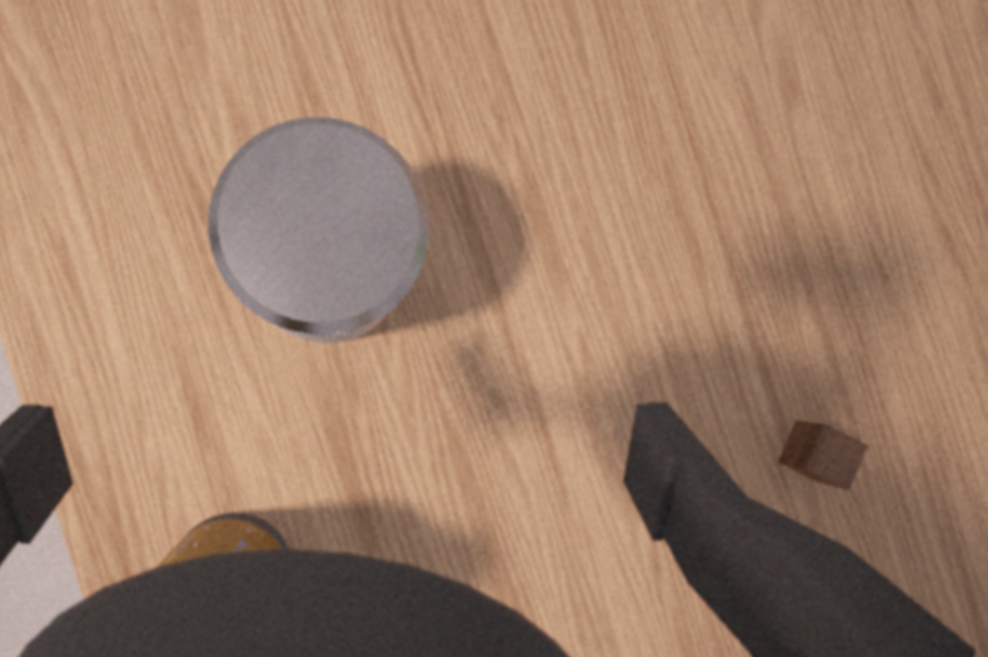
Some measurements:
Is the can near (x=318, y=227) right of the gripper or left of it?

Left

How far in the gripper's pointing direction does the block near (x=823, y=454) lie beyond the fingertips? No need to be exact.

Approximately 16 cm

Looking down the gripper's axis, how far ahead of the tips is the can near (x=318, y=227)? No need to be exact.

Approximately 11 cm

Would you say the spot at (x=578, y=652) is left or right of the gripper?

Right

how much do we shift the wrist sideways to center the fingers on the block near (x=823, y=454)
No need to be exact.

Right: 22 cm

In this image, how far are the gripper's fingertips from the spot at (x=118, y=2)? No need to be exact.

Approximately 30 cm

